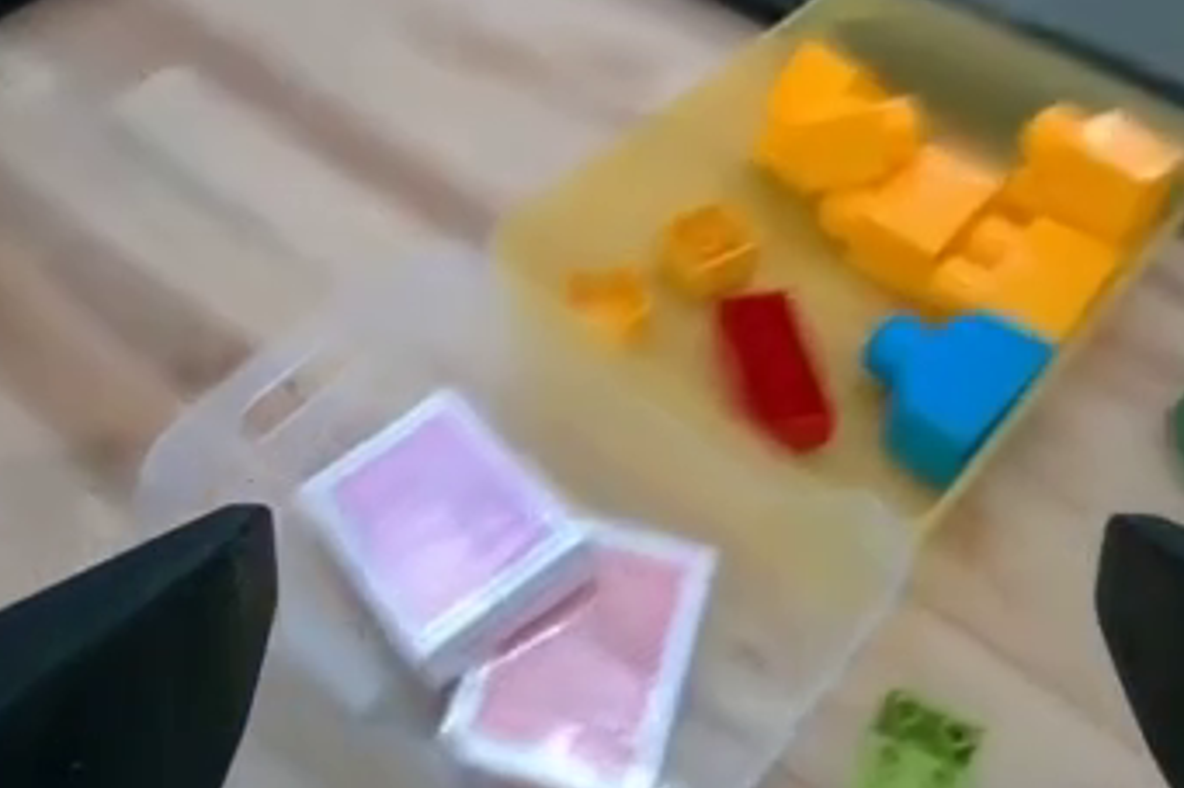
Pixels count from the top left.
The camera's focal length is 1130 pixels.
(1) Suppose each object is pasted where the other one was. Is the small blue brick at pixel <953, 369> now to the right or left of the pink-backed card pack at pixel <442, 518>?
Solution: Left
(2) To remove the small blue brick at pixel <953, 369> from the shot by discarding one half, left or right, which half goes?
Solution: Right
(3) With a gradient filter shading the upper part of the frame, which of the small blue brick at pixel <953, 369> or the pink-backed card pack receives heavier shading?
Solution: The small blue brick
